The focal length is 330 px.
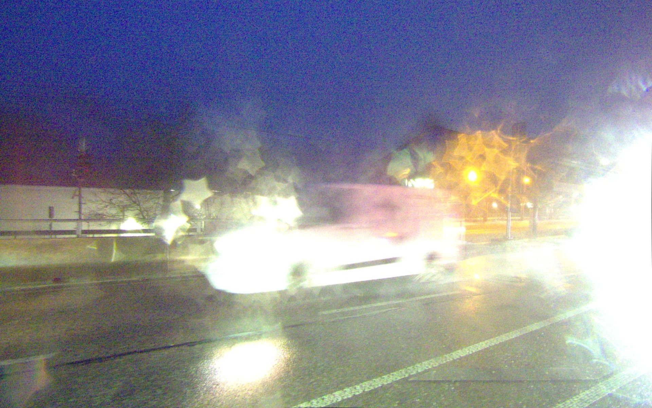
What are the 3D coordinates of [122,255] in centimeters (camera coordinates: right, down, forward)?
(-417, 95, 677)

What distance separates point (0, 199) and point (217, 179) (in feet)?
70.2

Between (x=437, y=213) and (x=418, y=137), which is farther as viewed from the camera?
(x=418, y=137)

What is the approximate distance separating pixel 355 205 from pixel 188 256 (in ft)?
13.3

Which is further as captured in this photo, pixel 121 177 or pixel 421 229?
pixel 121 177

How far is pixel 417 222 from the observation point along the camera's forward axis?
6513 mm

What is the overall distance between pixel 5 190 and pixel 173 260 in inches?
1538

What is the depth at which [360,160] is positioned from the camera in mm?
6043

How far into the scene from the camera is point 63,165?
1246 cm

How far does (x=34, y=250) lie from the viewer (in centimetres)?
609

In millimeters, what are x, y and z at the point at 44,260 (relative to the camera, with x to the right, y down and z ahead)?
(-5197, 961, 6127)

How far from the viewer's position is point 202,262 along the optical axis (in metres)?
7.45

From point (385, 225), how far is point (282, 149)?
1002 inches

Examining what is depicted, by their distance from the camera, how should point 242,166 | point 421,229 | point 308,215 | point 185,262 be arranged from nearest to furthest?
point 308,215 < point 421,229 < point 185,262 < point 242,166

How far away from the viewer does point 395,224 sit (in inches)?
244

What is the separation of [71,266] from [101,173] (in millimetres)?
21745

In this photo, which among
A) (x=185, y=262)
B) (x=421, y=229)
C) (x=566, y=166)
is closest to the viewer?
(x=421, y=229)

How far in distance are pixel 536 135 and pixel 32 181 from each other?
156 ft

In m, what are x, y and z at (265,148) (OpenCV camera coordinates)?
(-5.72, -5.03, 30.23)

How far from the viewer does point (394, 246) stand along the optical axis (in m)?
6.20

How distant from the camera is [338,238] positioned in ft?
18.5

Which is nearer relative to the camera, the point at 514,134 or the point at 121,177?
the point at 514,134

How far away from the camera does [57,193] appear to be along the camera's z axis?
37346mm
